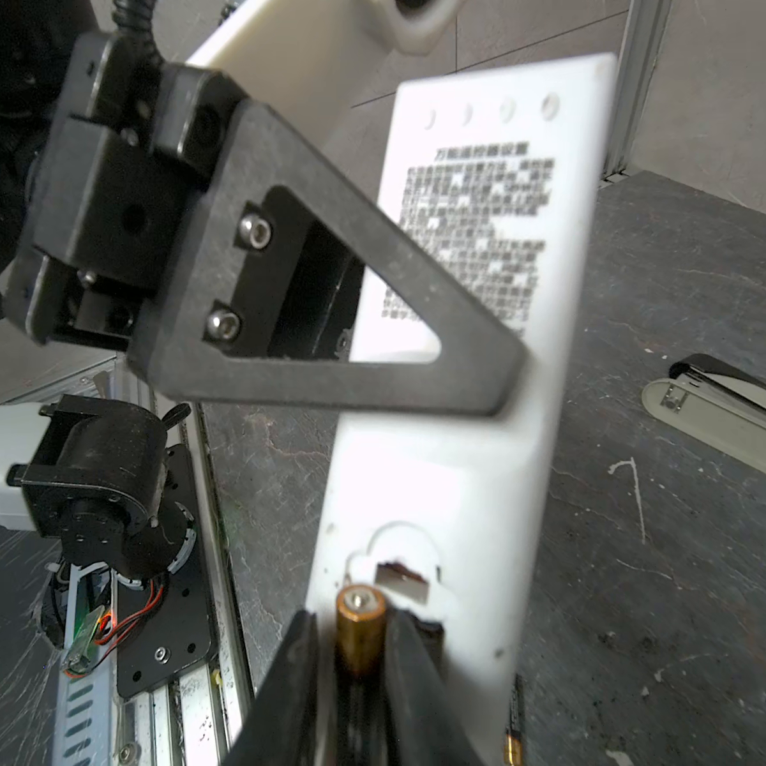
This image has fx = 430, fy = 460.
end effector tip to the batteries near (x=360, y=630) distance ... 1.2 cm.
